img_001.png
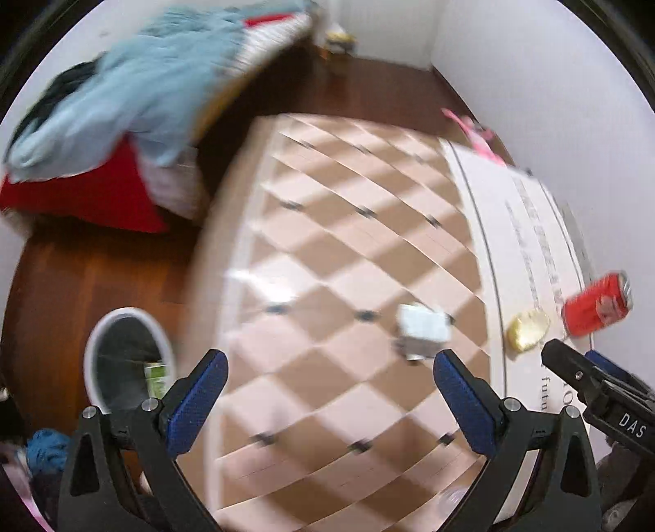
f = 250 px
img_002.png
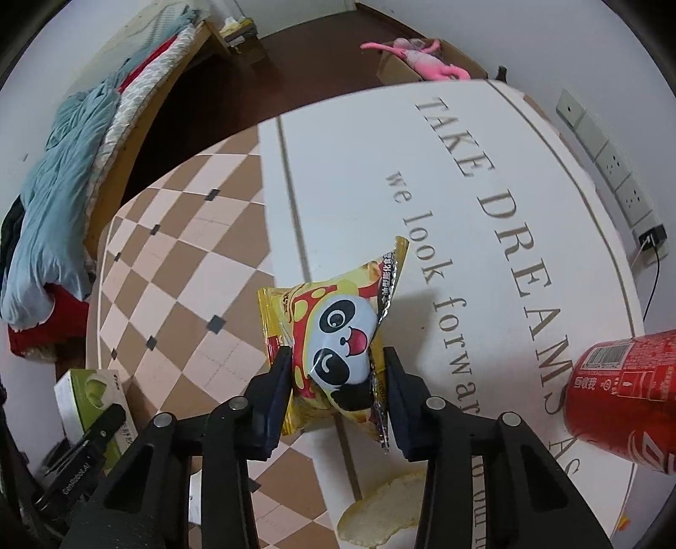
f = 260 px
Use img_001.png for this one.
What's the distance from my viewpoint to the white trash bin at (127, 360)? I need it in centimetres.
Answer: 42.3 cm
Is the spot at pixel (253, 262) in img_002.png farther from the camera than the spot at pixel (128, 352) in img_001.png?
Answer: no
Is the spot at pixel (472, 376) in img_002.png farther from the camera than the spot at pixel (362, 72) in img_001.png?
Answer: no
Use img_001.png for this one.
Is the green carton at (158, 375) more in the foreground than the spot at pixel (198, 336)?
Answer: no
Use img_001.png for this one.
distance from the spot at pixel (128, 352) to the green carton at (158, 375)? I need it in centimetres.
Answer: 10.5 cm
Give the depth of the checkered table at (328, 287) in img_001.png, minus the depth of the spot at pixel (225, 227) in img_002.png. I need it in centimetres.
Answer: 4.5 cm
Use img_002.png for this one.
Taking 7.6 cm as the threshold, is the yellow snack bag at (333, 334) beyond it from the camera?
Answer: yes
